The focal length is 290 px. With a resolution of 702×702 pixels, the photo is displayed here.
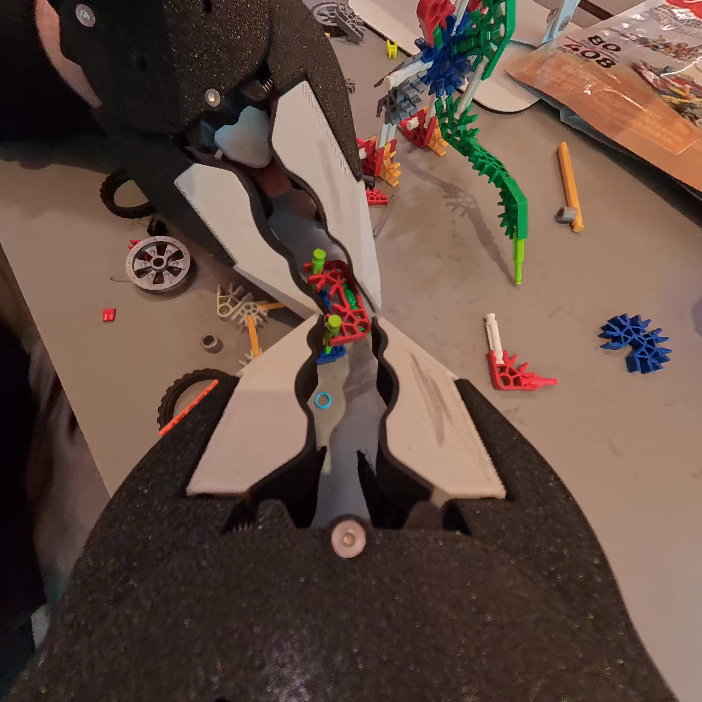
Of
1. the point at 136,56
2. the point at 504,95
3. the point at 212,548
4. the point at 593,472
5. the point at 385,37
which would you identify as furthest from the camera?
the point at 385,37

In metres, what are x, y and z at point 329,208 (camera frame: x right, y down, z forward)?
(-0.010, -0.064, 0.133)

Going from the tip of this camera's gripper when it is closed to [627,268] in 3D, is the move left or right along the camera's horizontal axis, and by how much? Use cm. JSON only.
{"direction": "right", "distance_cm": 19.2}

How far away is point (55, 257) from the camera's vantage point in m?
0.195

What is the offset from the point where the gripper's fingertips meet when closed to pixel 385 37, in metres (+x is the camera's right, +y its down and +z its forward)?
(0.033, -0.290, 0.134)

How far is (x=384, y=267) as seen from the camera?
20.1cm

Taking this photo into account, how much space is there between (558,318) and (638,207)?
0.127m

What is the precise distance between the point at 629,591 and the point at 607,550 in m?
0.018

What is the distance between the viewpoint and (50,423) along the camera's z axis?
234 millimetres

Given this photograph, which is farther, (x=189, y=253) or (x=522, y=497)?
(x=189, y=253)

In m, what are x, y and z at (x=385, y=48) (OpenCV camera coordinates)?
(0.033, -0.293, 0.285)

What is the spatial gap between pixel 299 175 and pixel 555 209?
202mm

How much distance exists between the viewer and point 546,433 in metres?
0.166

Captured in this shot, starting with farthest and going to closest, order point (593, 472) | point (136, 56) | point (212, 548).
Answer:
point (593, 472) > point (136, 56) > point (212, 548)

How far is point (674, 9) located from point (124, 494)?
60.9 cm

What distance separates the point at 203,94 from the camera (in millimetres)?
111

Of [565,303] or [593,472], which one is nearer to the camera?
[593,472]

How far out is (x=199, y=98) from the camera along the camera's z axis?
0.112 metres

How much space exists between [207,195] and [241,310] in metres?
0.070

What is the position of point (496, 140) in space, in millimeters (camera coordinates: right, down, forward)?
(121, -175, 245)

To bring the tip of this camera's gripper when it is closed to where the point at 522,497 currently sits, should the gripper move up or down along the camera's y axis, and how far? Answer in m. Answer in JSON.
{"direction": "down", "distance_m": 0.046}

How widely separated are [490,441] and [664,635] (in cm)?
16.5

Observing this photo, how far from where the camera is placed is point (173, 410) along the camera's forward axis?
0.164m

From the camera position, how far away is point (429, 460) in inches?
2.74

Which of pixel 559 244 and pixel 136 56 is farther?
pixel 559 244

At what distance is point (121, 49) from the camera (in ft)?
0.343

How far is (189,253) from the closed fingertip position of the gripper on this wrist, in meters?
0.130
